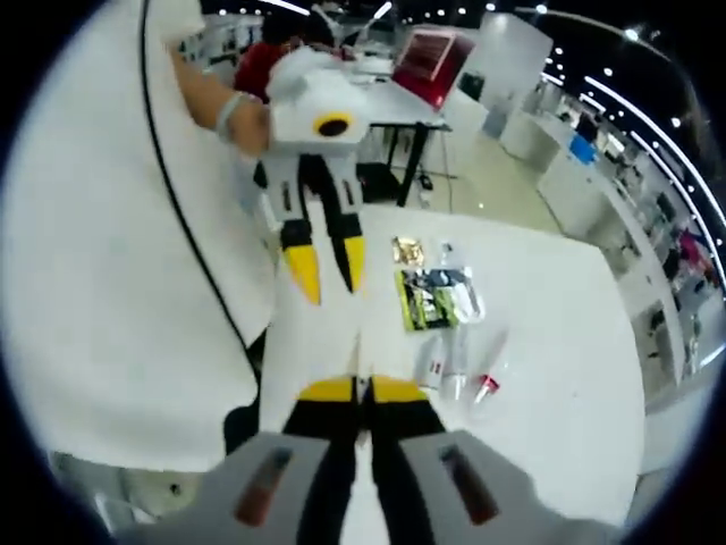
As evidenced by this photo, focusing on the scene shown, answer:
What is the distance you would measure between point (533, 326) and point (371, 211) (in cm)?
42.8

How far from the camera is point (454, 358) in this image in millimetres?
314

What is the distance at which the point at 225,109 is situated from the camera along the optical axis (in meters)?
0.178

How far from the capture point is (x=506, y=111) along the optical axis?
8.712ft

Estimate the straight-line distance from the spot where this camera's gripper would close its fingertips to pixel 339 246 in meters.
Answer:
0.113

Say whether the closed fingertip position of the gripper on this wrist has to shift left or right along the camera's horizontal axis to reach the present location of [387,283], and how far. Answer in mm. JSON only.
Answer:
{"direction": "right", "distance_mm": 28}

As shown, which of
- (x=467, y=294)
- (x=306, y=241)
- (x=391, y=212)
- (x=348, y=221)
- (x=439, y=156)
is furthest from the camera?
(x=439, y=156)

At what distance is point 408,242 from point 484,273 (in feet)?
0.571

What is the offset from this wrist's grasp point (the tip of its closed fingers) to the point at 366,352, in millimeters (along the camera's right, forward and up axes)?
(-8, 205, -65)

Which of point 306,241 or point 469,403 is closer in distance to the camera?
point 306,241

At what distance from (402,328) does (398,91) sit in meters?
0.595

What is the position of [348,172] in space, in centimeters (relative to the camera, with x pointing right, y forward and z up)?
(-1.4, 20.4, 8.9)

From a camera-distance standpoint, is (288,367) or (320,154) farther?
(288,367)

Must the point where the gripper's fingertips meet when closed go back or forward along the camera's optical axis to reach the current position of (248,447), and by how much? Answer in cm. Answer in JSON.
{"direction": "back", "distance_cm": 8.0}

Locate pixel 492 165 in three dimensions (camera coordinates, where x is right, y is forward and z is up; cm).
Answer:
(156.4, 238.3, 127.4)

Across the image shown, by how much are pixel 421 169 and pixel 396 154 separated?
0.258m

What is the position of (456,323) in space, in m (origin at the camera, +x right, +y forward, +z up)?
(0.156, 0.374, -0.090)

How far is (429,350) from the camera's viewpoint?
33.3 centimetres

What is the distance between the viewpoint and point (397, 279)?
41.0 cm

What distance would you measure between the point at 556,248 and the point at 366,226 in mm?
590

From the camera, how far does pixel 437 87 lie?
0.391 m

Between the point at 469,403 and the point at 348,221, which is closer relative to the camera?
the point at 348,221

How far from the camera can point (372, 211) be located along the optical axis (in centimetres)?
50.0

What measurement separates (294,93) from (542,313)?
57.1 cm

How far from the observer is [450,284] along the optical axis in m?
0.417

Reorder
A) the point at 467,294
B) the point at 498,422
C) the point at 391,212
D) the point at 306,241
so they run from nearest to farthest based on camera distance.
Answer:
the point at 306,241 < the point at 498,422 < the point at 467,294 < the point at 391,212

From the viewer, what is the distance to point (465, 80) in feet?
9.264
